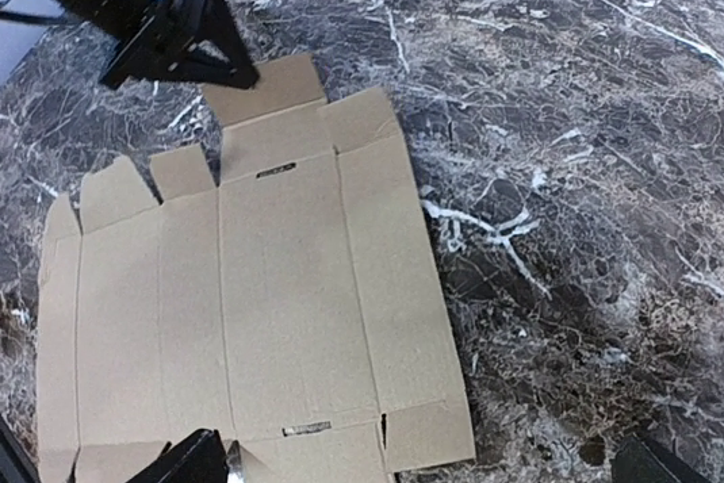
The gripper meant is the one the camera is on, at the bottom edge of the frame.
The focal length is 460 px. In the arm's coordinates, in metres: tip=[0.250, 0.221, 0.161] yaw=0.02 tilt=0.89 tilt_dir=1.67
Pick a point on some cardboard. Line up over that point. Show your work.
Cardboard: pixel (263, 306)
Going straight down, the gripper lands at: (449, 446)
Error right in the image ≈ -0.113 m
Error up in the image ≈ 0.080 m
Image right, in the arm's axes = (cos(yaw), sin(yaw)) = (cos(0.02), sin(0.02)) = (1.000, 0.020)
Image up, in the arm's axes = (-sin(yaw), cos(yaw)) = (-0.020, 1.000)
Move = error right · image right + error up · image up = -0.113 · (1.000, 0.020) + 0.080 · (-0.020, 1.000) = (-0.115, 0.078) m
Goal = tip + move = (0.250, 0.221) + (-0.115, 0.078) = (0.135, 0.299) m
Length of the move = √((-0.115)² + 0.078²) = 0.139 m
Lined up before moving (within 0.02 m)? 0.139 ≥ 0.02, so no
